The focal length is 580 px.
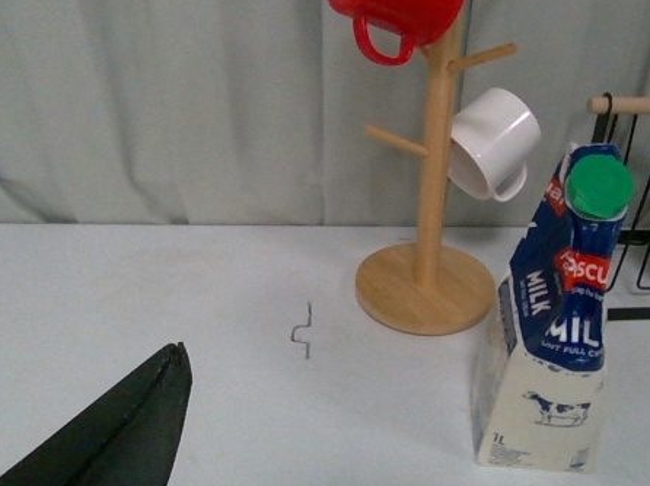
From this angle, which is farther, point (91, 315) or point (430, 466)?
point (91, 315)

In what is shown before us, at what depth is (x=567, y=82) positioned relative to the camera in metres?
0.502

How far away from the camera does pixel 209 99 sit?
521mm

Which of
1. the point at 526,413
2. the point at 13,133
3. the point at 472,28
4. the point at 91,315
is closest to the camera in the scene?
the point at 526,413

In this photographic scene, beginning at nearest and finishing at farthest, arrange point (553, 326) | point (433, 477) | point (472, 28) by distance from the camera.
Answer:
point (553, 326) → point (433, 477) → point (472, 28)

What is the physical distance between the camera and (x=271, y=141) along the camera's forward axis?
21.80 inches

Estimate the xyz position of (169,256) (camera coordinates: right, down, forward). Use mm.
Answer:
(-153, 13, 589)

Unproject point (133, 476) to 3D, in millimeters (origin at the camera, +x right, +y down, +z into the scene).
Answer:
(-27, 32, 83)

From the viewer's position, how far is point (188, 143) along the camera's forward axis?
552 millimetres

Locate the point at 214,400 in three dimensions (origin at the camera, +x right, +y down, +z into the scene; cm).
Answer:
(-7.9, 11.4, 43.0)

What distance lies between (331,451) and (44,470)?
0.338 metres

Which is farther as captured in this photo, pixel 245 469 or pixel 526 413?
pixel 245 469

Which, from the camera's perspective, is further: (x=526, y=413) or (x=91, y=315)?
(x=91, y=315)

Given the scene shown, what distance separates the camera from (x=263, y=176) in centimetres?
58.0

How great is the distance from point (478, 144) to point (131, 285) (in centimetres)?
33.7

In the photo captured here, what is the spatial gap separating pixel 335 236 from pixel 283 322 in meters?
0.142

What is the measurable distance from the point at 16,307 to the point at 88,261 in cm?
8.0

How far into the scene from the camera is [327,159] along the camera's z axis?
0.555 metres

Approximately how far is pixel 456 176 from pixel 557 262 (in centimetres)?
21.3

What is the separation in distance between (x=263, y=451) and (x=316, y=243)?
0.836 ft

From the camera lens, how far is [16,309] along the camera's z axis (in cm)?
52.6

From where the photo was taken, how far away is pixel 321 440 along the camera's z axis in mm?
398

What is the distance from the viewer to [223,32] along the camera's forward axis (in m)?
0.484
